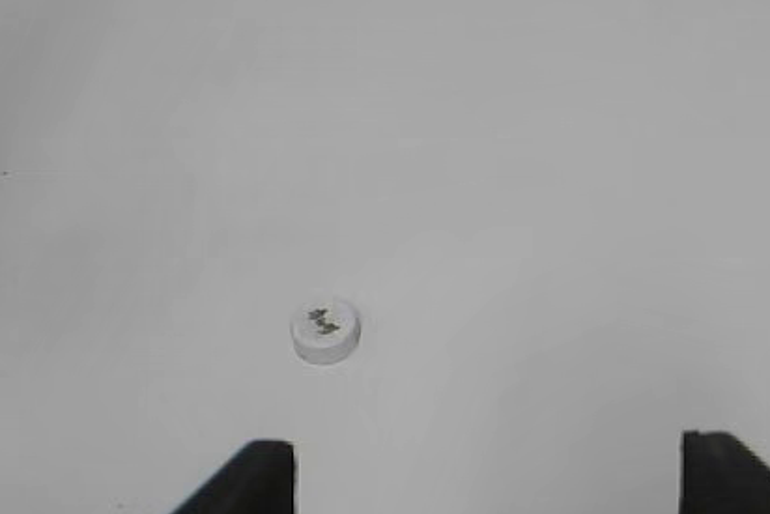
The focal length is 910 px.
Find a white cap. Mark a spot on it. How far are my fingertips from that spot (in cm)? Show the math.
Where the fingertips would meet: pixel (492, 505), depth ≈ 12.1 cm
White cap: pixel (324, 328), depth ≈ 41.3 cm
Forward = object depth - fingertip depth = 41.3 - 12.1 = 29.2 cm
Right of the fingertips ≈ -7.9 cm
Down from the fingertips ≈ -1.9 cm
Total distance = √(forward² + right² + down²) = √(29.2² + (-7.9)² + (-1.9)²) = 30.3 cm
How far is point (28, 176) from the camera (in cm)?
46.7
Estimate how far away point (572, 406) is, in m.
0.401
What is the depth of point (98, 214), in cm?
45.5
